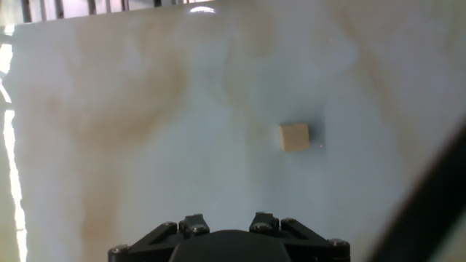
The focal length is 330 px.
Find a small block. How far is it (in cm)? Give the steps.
Position in the image: (295, 131)
Edges: (293, 124), (295, 151)
Size in the image = √((295 - 293)² + (151 - 124)²) = 27 px
Real size ≈ 3.2 cm
Distance from the camera = focal length × real size / size in the image = 330 × 3.2 / 27 = 39.1 cm
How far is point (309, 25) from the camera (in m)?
0.406
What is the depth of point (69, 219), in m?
0.417
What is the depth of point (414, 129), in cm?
41.6
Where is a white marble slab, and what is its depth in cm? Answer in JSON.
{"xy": [156, 92], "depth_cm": 40.8}
